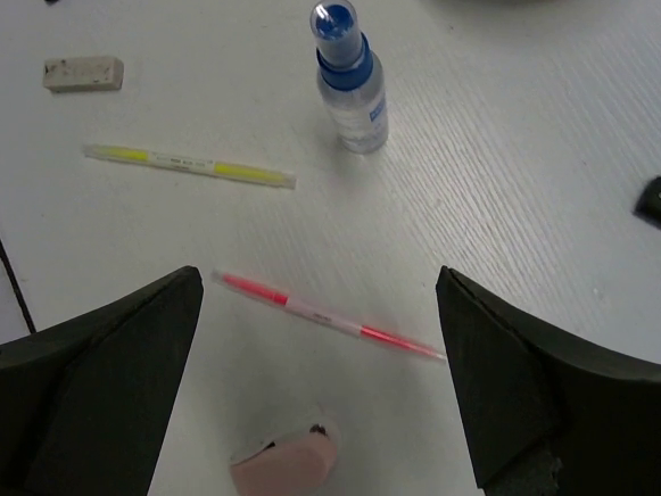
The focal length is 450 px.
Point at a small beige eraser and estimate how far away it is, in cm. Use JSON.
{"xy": [88, 74], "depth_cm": 30.6}
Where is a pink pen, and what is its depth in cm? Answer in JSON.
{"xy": [254, 290], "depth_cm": 28.3}
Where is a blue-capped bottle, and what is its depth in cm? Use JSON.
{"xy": [350, 80], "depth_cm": 18.6}
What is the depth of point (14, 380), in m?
0.065
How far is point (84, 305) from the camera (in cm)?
29.9
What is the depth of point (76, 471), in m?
0.081
